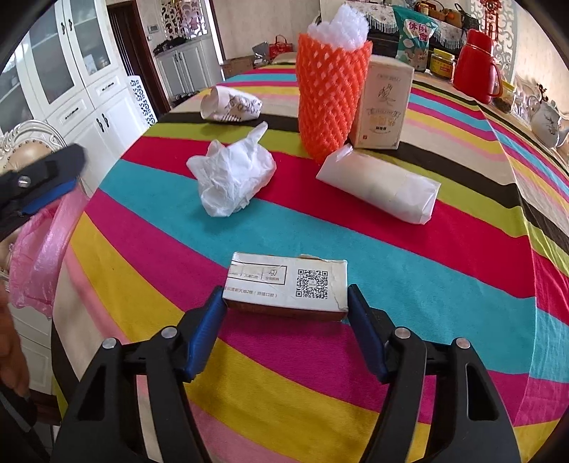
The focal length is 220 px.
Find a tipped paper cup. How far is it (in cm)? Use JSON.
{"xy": [231, 104], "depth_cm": 24.7}
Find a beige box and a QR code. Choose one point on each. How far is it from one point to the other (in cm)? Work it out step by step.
Beige box: pixel (386, 107), depth ≈ 16.8 cm
QR code: pixel (312, 284), depth ≈ 11.3 cm
Difference across the image ≈ 16.9 cm
Depth difference = 16.8 - 11.3 = 5.5 cm
Straight-line distance = √(difference across the image² + depth difference²) = √(16.9² + 5.5²) = 17.8 cm
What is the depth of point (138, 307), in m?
0.131
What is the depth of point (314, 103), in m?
0.143
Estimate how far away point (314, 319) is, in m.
0.116
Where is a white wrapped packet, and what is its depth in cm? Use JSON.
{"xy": [380, 187], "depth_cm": 14.7}
